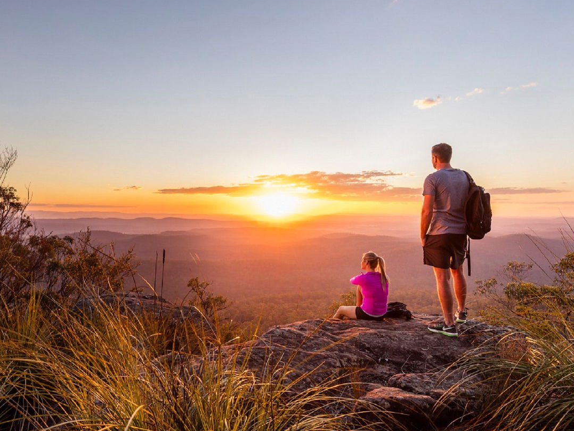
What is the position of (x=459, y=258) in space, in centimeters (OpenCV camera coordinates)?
(210, 53, 509)

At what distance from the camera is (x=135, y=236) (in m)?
31.1

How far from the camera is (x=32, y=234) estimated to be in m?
10.1

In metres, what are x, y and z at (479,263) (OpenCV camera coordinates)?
(25.64, 6.47, 55.55)

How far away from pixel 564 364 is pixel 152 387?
235 cm

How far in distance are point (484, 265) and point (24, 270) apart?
57867 millimetres

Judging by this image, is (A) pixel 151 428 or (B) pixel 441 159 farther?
(B) pixel 441 159

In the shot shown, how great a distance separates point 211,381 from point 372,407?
3.49 ft

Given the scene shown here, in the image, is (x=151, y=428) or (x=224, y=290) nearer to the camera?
(x=151, y=428)

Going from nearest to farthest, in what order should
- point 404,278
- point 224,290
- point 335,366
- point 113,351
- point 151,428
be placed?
point 151,428, point 113,351, point 335,366, point 224,290, point 404,278

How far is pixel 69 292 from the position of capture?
944 centimetres

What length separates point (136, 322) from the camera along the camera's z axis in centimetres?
315

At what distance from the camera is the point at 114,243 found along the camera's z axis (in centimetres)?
306

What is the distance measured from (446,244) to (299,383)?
267 centimetres

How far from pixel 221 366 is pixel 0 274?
7.57 m

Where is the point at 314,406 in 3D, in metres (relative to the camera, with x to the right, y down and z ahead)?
(0.20, 1.43, 3.03)

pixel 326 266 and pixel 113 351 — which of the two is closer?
pixel 113 351

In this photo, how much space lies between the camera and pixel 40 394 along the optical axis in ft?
9.27

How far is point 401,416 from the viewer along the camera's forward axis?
2.87 metres

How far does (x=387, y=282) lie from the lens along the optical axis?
6402mm

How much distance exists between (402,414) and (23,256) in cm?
968

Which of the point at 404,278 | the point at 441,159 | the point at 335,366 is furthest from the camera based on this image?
the point at 404,278

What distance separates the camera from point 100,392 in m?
2.20
